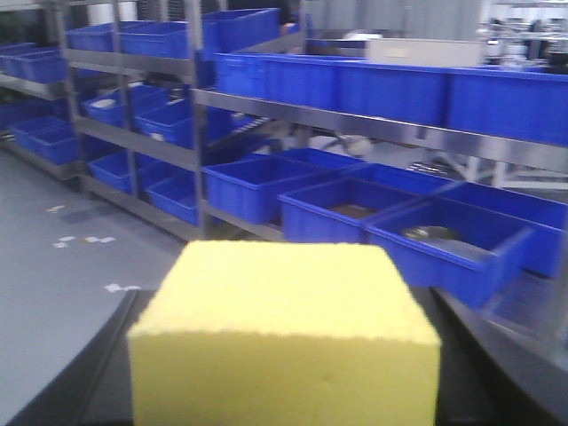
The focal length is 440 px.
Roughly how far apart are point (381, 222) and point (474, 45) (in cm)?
56.1

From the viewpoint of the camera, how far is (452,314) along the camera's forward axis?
0.101m

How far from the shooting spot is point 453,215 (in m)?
1.532

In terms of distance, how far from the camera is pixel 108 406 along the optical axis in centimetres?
7.6

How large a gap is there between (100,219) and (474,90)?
220.9cm

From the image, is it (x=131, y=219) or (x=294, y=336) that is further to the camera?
(x=131, y=219)

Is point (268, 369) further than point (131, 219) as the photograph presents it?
No

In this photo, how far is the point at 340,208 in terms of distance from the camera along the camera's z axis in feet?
5.747

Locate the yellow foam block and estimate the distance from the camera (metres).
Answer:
(284, 329), 0.072 metres

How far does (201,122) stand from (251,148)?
34.9 cm

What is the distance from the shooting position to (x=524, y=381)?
74 millimetres

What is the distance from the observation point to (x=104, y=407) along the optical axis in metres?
0.076

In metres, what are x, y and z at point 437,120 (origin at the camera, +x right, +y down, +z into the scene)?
(0.445, -0.224, 1.258)

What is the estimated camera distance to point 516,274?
4.507ft

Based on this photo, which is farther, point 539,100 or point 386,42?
point 386,42

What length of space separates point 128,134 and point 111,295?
0.913m

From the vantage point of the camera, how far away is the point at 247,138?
2131 millimetres

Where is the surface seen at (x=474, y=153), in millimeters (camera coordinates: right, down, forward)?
(481, -111, 1097)
